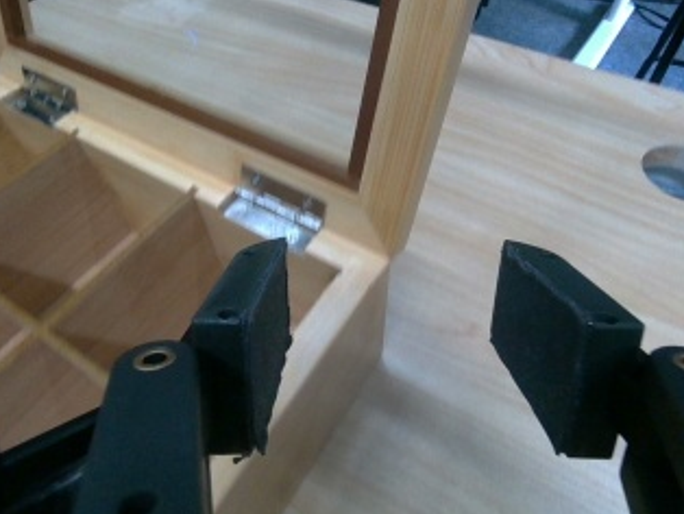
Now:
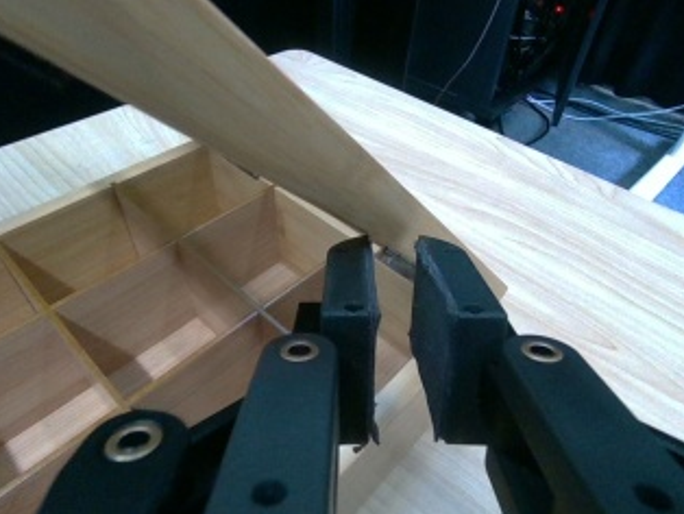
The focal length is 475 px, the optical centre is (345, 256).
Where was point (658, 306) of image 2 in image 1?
[613, 197]
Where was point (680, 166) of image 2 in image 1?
[618, 30]
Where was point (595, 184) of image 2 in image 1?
[526, 58]
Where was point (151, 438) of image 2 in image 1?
on the gripper
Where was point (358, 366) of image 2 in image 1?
on the gripper
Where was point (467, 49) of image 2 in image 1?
out of view
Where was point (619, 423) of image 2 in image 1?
on the gripper
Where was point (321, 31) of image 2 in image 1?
out of view
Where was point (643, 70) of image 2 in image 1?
out of view
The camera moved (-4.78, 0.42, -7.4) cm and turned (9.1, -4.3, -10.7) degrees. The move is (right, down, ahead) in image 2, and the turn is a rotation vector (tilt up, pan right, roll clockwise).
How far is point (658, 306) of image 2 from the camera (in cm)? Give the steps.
In image 1: (613, 197)
Lens distortion: small
With the camera's turn undone = (613, 197) rotated by (-9.1, 4.3, 10.7) degrees = (662, 328)
Shift in y = 328 - 306 = 22 px
Pixels from centre = 328 - 256 = 72 px
Depth = (focal length · move down - pixels from centre · move ahead) / shift = (475 · 0.42 - 72 · (-7.4)) / 22 = (199.5 - (-532.8)) / 22 = 732.3 / 22 = 33.3 cm
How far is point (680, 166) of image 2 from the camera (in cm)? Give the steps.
In image 1: (618, 30)
Lens distortion: small
With the camera's turn undone = (618, 30) rotated by (-9.1, 4.3, 10.7) degrees = (682, 164)
Shift in x = 682 - 680 = 2 px, too small to triangulate
Depth by eye ≈ 154.3 cm
